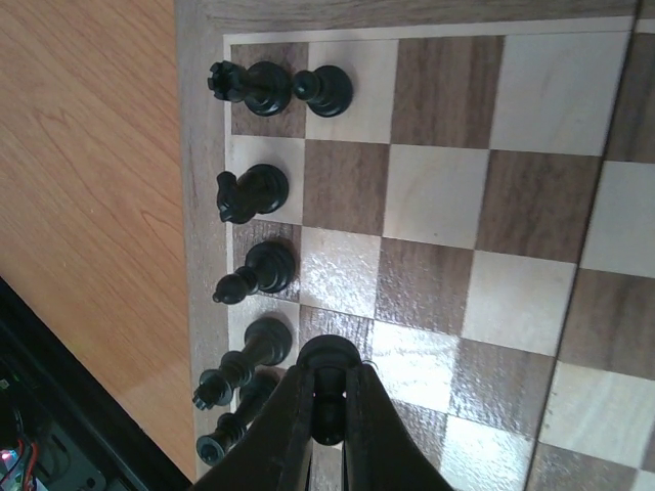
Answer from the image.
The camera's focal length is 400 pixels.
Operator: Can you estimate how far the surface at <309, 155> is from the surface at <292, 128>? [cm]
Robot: 1.1 centimetres
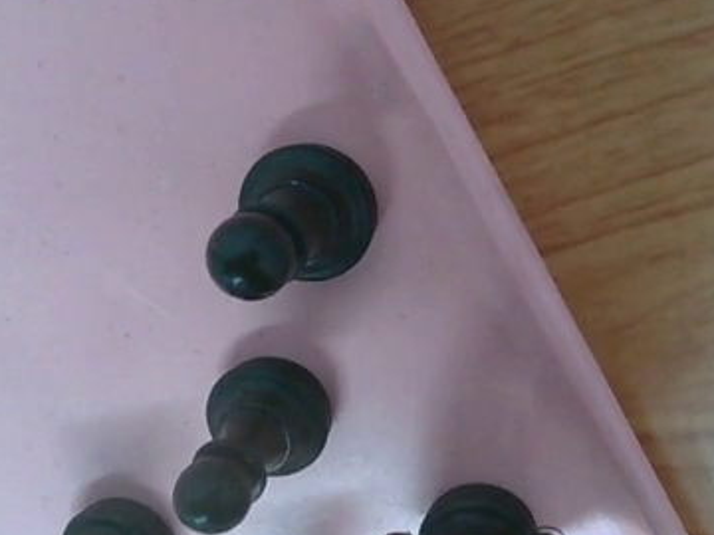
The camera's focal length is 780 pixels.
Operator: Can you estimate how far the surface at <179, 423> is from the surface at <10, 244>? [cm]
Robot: 3.1 centimetres
